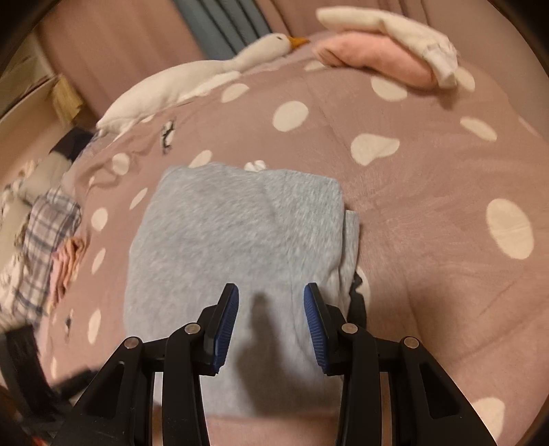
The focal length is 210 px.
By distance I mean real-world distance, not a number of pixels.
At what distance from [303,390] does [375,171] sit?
208 millimetres

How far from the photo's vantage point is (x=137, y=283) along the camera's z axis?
15.9cm

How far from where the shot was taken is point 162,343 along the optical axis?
0.072 m

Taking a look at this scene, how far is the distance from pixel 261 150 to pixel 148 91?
539 mm

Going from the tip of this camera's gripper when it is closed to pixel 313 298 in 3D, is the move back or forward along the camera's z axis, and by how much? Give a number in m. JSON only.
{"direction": "back", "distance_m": 0.029}

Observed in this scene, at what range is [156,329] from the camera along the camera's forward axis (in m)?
0.138

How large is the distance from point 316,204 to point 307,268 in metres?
0.046

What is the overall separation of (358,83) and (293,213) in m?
0.312

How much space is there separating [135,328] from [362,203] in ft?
0.768

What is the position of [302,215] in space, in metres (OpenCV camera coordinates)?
(0.021, -0.014, 0.150)

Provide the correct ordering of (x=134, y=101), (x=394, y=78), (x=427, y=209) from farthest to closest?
1. (x=134, y=101)
2. (x=394, y=78)
3. (x=427, y=209)

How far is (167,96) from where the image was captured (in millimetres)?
503

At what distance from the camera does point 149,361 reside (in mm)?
62

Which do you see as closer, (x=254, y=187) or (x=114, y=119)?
(x=254, y=187)

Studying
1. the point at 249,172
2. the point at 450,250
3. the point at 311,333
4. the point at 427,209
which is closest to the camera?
the point at 311,333

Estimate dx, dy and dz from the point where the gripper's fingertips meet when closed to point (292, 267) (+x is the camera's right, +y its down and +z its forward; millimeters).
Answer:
(11, -15, 13)

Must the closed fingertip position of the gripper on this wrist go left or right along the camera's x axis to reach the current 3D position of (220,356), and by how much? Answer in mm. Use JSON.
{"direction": "left", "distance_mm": 22}

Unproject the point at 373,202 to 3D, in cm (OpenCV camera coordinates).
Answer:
(9.3, -3.1, 18.1)

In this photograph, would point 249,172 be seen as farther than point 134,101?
No

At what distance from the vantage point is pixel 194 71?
0.513 meters

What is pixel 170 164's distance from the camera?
438mm

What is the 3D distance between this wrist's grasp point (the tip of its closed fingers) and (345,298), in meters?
0.051

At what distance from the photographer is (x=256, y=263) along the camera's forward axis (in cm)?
14.8

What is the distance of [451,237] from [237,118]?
40.2 centimetres

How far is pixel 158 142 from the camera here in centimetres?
46.9

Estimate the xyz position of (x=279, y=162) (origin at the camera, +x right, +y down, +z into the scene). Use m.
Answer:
(0.008, -0.102, 0.281)
